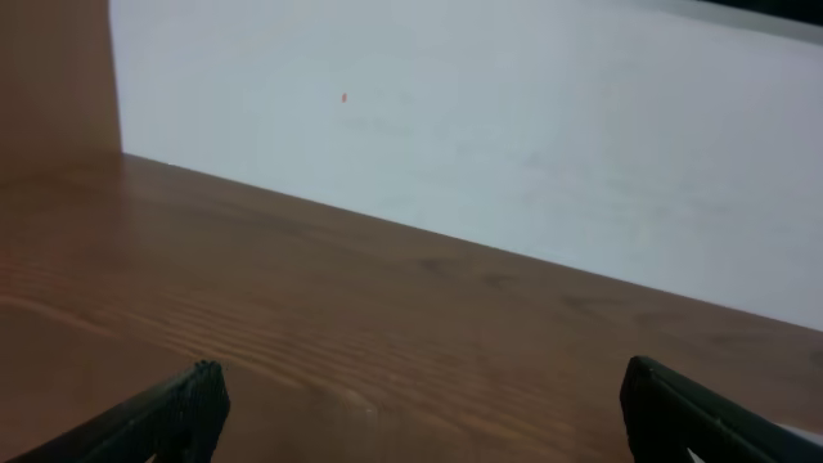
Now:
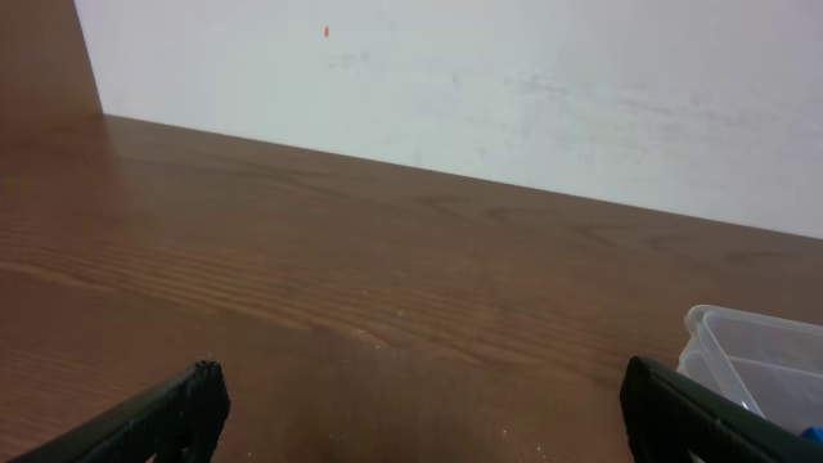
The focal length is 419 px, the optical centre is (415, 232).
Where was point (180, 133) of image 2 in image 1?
[195, 176]
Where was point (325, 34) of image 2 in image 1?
[343, 99]
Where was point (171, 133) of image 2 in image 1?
[186, 176]
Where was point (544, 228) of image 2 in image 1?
[537, 298]
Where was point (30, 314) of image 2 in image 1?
[34, 353]
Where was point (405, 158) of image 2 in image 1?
[408, 218]
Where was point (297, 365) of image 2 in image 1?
[289, 425]
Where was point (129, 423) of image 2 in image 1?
on the gripper
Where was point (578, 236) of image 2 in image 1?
[569, 308]
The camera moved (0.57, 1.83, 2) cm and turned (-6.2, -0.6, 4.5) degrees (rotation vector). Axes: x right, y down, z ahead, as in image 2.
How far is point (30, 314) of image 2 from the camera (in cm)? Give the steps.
Same point in image 1: (34, 353)
Lens distortion: small
Corrected for the turn = (34, 353) rotated by (6.2, 0.6, -4.5) degrees = (61, 332)
Disparity in x = 61 - 30 = 31 px
Pixels from centre = 61 - 415 = -354 px
Depth = (focal length * move right - pixels from centre * move ahead) / disparity = (419 * 0.57 - (-354) * 2) / 31 = (238.83 - (-708)) / 31 = 946.83 / 31 = 30.5 cm
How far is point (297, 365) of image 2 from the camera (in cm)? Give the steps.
Same point in image 1: (289, 425)
Lens distortion: small
Corrected for the turn = (289, 425) rotated by (6.2, 0.6, -4.5) degrees = (312, 381)
Disparity in y = 381 - 365 = 16 px
Pixels from centre = 381 - 232 = 149 px
Depth = (focal length * move down - pixels from centre * move ahead) / disparity = (419 * 1.83 - 149 * 2) / 16 = (766.77 - 298) / 16 = 468.77 / 16 = 29.3 cm
